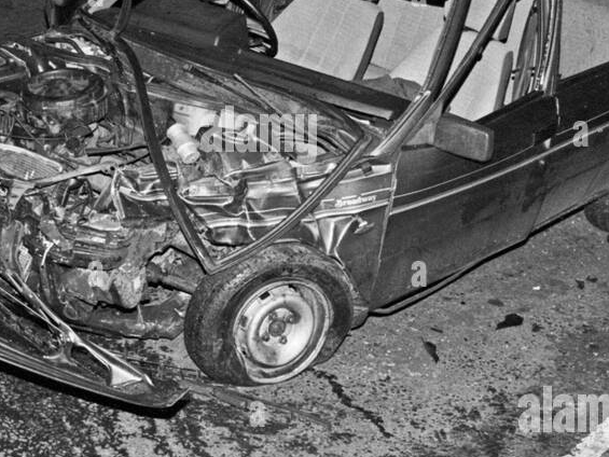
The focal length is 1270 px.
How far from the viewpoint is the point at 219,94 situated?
5501mm

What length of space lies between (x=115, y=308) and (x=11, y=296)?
45 centimetres

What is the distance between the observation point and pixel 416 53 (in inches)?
225

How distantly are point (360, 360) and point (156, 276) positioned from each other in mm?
1105

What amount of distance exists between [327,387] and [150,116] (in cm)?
139

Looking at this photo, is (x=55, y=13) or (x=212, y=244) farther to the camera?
(x=55, y=13)

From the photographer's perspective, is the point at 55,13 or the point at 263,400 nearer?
the point at 263,400

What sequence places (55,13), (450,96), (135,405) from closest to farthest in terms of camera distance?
(135,405), (450,96), (55,13)

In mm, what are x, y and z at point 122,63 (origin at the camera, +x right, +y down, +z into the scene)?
(-830, -753, 5721)

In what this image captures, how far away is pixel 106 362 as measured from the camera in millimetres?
4613

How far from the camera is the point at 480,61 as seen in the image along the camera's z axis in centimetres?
589

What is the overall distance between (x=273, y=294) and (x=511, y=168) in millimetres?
1378

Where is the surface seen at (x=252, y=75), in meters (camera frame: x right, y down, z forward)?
(-0.23, -0.67, 5.57)

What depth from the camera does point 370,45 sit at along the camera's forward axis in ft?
19.8

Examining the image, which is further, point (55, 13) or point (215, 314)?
point (55, 13)

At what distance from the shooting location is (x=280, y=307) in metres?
5.10

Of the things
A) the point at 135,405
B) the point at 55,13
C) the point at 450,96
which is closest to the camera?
the point at 135,405

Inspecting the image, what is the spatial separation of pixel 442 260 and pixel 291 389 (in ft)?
2.94

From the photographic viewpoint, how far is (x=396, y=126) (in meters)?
5.20

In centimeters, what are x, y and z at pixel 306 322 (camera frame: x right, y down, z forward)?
(1, 38, 520)

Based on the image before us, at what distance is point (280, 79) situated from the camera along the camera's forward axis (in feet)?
18.2

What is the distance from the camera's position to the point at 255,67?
5631 mm

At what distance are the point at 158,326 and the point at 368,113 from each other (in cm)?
124
